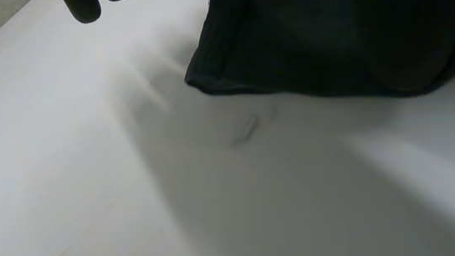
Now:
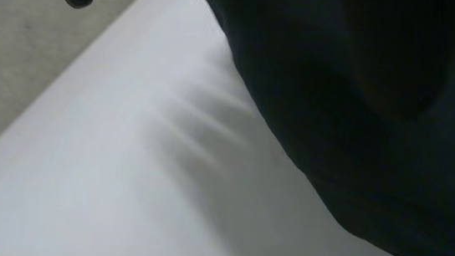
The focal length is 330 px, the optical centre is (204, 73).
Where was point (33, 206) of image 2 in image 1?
[76, 31]
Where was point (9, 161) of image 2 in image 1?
[40, 16]
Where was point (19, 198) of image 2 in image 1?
[59, 32]
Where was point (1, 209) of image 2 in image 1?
[39, 44]
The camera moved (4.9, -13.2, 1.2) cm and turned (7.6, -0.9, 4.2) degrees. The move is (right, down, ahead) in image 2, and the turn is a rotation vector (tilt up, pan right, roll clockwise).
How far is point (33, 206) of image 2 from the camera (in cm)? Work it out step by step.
In image 1: (76, 31)
Lens distortion: small
Corrected for the turn = (76, 31) rotated by (-7.6, 0.9, -4.2) degrees = (82, 84)
Disparity in y = 84 - 206 = -122 px
Pixels from centre = 84 - 73 = 11 px
Depth = (focal length × move down - pixels from centre × move ahead) / disparity = (330 × (-13.2) - 11 × 1.2) / (-122) = (-4356 - 13.2) / (-122) = -4369.2 / (-122) = 35.8 cm
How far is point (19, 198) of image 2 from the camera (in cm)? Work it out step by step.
In image 1: (59, 32)
Lens distortion: small
Corrected for the turn = (59, 32) rotated by (-7.6, 0.9, -4.2) degrees = (65, 86)
Disparity in y = 86 - 198 = -112 px
Pixels from centre = 86 - 73 = 13 px
Depth = (focal length × move down - pixels from centre × move ahead) / disparity = (330 × (-13.2) - 13 × 1.2) / (-112) = (-4356 - 15.6) / (-112) = -4371.6 / (-112) = 39.0 cm
